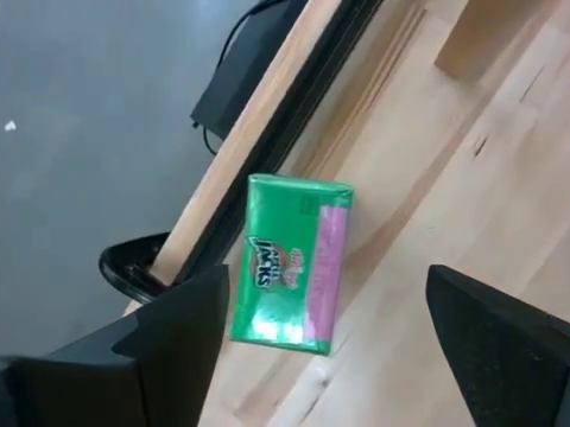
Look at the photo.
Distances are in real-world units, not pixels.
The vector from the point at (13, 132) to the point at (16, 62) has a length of 9.1 inches.
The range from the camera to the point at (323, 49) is 9.8 inches.
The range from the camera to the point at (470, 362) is 3.3 inches.
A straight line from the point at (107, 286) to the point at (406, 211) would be 48.4 inches long.
